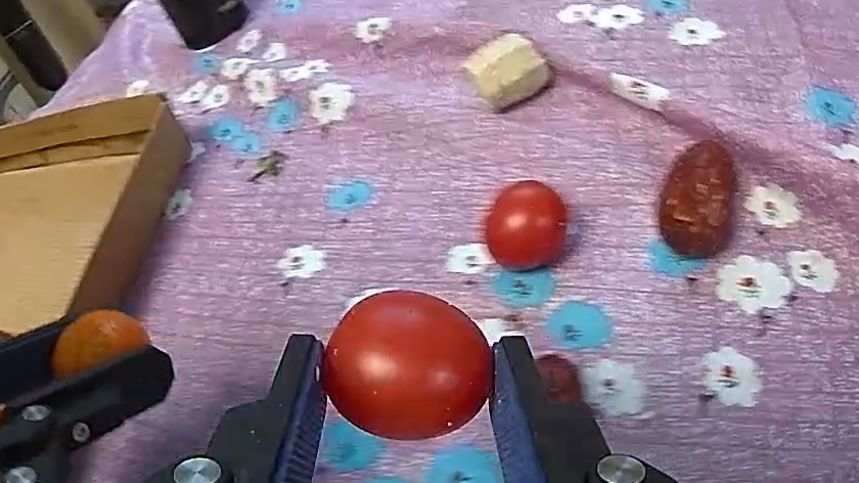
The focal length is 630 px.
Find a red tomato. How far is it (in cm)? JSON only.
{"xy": [406, 361], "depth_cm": 10.9}
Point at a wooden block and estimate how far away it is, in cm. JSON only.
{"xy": [508, 71], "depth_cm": 27.2}
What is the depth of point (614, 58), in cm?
28.5
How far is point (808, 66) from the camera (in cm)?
24.1
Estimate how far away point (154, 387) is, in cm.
16.0
